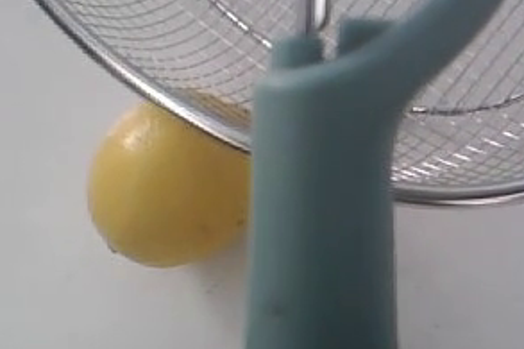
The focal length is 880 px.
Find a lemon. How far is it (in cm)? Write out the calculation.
Location: (170, 190)
Edges: (133, 259), (201, 133)
Size in pixels = √((201 - 133)² + (259 - 133)²) = 143 px
True size ≈ 5.0 cm
Depth = focal length · true size / size in pixels = 880 · 5.0 / 143 = 30.8 cm
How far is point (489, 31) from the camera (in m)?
0.324
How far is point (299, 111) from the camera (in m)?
0.106
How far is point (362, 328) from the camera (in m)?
0.104
